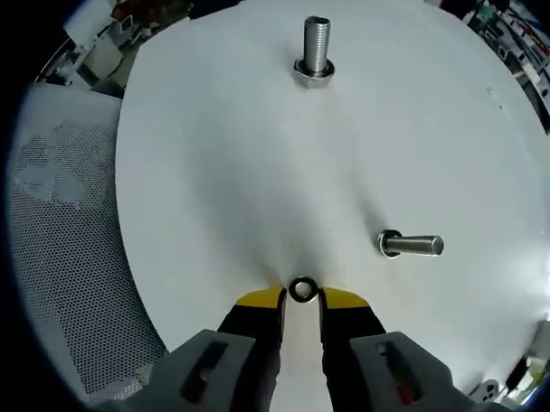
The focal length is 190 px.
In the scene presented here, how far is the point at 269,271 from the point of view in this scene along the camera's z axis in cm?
12.8

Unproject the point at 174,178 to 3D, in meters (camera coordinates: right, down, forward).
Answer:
(-0.088, -0.023, 0.148)

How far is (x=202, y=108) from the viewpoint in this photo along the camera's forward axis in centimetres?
15.7

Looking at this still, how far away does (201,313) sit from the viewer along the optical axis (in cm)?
12.8

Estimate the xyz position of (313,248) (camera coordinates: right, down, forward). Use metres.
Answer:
(0.026, 0.029, 0.127)

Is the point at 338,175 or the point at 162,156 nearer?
the point at 338,175

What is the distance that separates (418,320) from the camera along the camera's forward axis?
106 mm

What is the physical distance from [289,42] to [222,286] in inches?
10.24

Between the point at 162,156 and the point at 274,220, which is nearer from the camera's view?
the point at 274,220

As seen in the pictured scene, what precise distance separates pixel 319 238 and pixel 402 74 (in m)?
0.208

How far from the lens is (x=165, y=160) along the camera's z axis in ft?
0.500

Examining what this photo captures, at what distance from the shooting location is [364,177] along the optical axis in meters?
0.130

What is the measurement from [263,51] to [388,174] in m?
0.188

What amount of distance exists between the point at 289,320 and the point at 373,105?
19.3cm

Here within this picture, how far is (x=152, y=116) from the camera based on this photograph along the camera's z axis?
0.547 ft

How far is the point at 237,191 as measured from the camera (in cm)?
13.9

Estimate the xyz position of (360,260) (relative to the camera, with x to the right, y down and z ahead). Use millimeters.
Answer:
(60, 39, 122)

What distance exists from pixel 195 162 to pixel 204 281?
96mm

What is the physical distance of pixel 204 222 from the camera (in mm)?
138

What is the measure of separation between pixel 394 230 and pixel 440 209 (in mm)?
59
